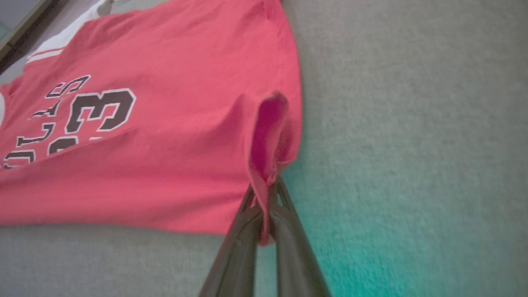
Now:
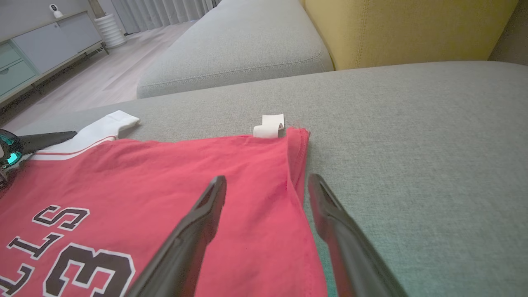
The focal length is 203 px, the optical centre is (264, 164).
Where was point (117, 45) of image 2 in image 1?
out of view
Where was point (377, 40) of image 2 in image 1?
out of view
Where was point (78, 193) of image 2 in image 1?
[79, 68]
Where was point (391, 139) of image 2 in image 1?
out of view
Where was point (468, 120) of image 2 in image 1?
out of view
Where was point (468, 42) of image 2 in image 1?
out of view
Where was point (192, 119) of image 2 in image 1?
out of view
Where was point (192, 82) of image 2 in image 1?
out of view
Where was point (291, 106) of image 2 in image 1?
out of view
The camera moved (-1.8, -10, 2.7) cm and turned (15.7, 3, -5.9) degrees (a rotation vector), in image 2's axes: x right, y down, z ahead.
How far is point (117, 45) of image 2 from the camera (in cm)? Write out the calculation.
Same point in image 1: out of view, so can't triangulate
Estimated depth ≈ 275.0 cm
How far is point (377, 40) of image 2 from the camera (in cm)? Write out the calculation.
Same point in image 1: out of view, so can't triangulate
Estimated depth ≈ 40.1 cm
